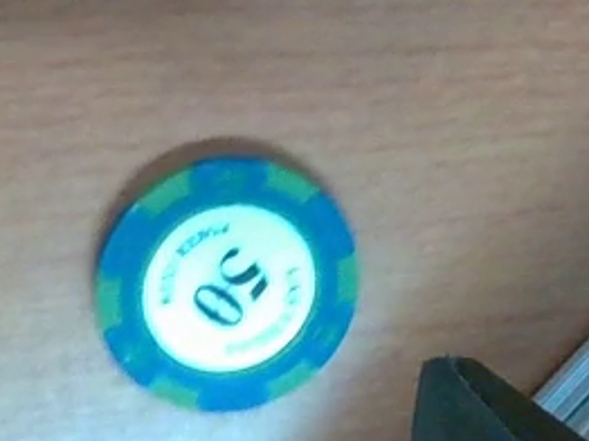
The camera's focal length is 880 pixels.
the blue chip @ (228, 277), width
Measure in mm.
39 mm.
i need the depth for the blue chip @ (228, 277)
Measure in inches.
5.1 in.
